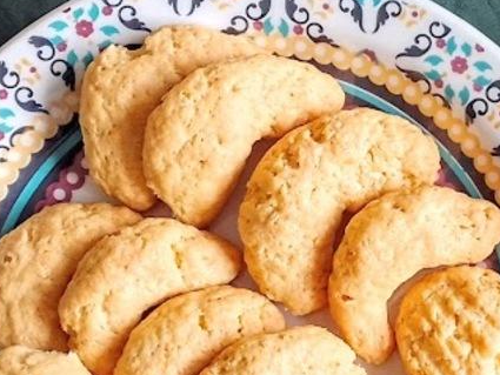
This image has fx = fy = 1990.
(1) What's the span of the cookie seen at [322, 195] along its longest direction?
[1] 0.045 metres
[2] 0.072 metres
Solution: 2
